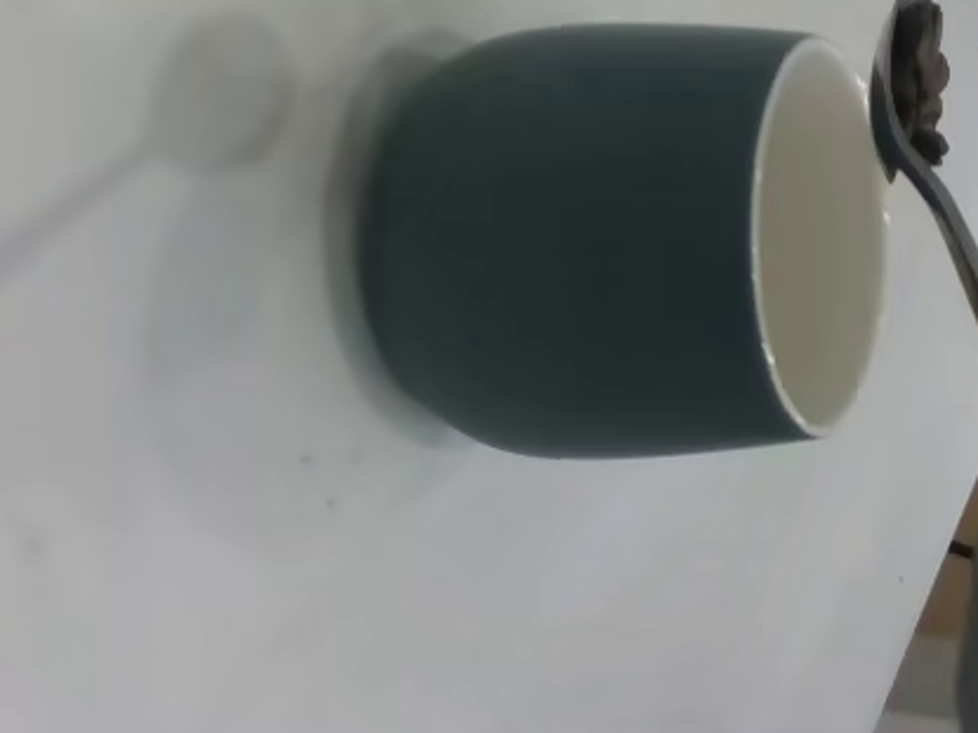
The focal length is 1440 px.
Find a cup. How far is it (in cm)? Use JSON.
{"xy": [620, 227], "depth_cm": 26.2}
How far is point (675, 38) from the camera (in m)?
0.287
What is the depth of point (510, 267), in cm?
27.3
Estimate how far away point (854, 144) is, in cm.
31.4
